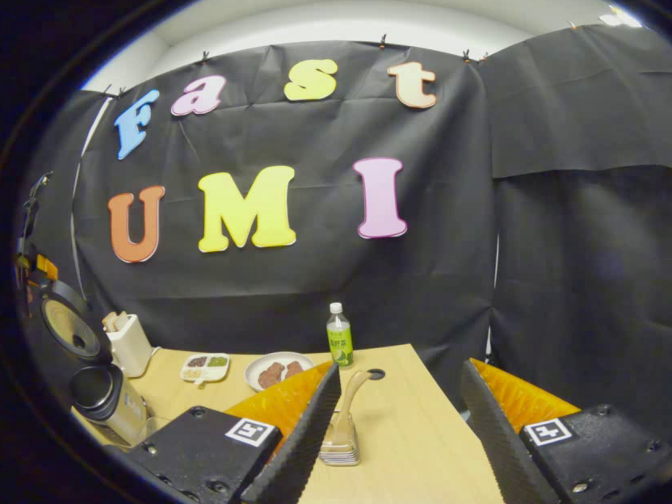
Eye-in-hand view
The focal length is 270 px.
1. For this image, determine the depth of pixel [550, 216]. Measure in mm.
Approx. 643mm
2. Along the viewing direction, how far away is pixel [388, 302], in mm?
Approx. 927mm
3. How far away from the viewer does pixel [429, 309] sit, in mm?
Approx. 935mm
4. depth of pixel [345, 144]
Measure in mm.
Approx. 882mm
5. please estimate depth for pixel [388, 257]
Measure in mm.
Approx. 916mm
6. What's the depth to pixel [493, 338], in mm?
Approx. 934mm
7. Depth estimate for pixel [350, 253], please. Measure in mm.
Approx. 902mm
